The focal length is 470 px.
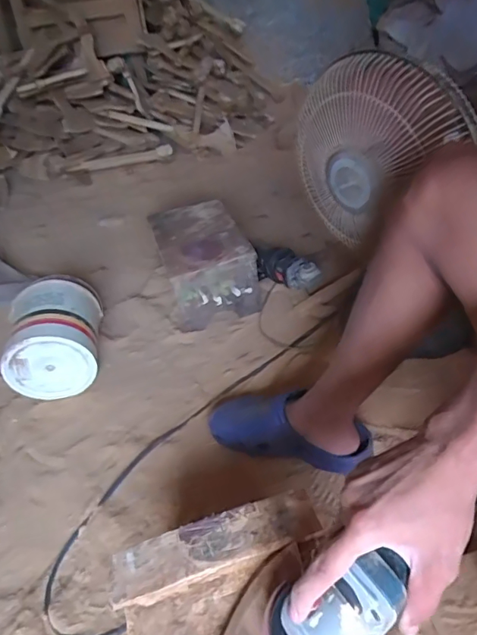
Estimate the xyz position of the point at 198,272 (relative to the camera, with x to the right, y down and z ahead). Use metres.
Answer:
(-0.086, -0.097, 1.007)

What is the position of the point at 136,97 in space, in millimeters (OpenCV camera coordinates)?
(-358, -770, 1635)

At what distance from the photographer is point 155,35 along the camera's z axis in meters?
1.616

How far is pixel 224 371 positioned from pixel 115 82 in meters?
1.132

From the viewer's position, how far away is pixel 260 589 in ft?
1.552

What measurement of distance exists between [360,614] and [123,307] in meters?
0.961

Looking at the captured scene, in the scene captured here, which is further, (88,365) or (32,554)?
(88,365)

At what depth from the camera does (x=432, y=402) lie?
83.9cm

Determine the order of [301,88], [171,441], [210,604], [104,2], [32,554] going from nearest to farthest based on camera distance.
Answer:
1. [210,604]
2. [32,554]
3. [171,441]
4. [104,2]
5. [301,88]

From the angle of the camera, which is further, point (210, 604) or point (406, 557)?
point (210, 604)

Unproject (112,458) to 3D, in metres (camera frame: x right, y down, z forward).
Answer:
(-0.225, 0.252, 0.843)

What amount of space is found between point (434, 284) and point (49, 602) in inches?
25.92

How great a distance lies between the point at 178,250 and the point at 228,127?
972mm

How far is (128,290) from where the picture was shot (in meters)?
1.236

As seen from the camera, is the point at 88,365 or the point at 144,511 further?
the point at 88,365

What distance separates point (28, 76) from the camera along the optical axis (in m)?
1.368

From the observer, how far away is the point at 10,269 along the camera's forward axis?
125.2cm

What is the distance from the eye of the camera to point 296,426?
0.753m

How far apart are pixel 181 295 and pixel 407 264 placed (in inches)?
22.96

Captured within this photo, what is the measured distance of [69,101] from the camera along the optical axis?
1.492 m

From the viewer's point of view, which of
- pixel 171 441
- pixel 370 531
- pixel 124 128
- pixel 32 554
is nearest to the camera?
pixel 370 531

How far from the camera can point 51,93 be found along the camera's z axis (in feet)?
4.860

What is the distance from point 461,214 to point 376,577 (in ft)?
1.123
